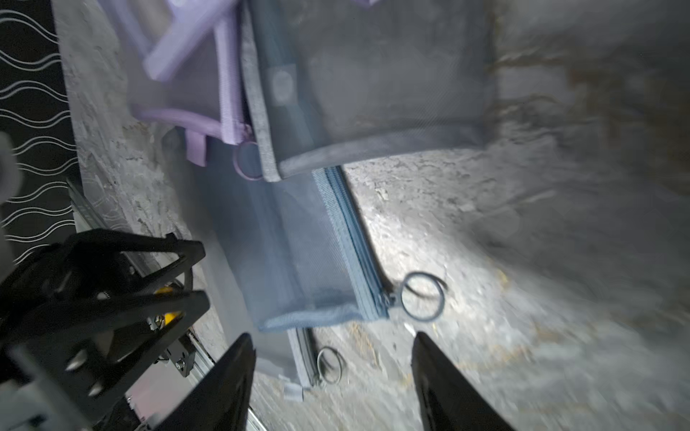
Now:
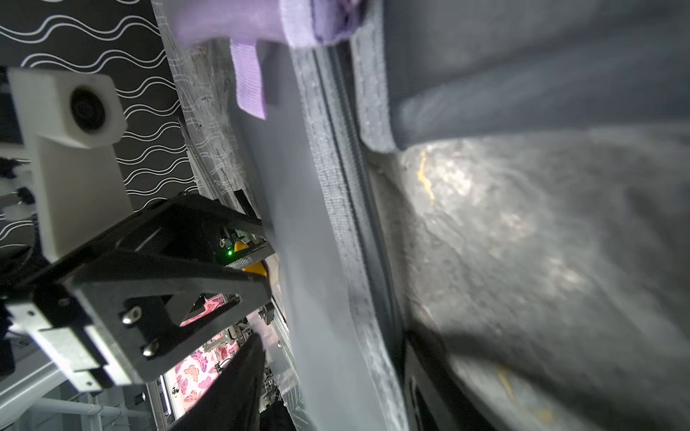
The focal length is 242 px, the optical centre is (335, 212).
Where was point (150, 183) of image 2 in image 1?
[16, 250]
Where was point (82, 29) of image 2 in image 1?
out of view
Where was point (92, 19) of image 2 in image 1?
out of view
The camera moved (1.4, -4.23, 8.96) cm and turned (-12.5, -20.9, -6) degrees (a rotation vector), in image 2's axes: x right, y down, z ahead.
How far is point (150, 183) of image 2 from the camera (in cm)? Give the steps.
Match in image 1: (16, 250)
Lens distortion: small
With the camera's turn undone = (16, 250) rotated by (12.5, 20.9, 6) degrees = (184, 173)
Disparity in x = 184 - 150 = 34 px
Pixels from centre = 184 - 335 = -151 px
Depth = (focal length · move right - pixels from centre · move ahead) / disparity = (242 · 1.4 - (-151) · 8.96) / 34 = (338.8 - (-1352.96)) / 34 = 1691.76 / 34 = 49.8 cm
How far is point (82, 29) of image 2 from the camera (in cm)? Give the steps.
Match in image 1: out of view, so can't triangulate
Depth ≈ 33.6 cm
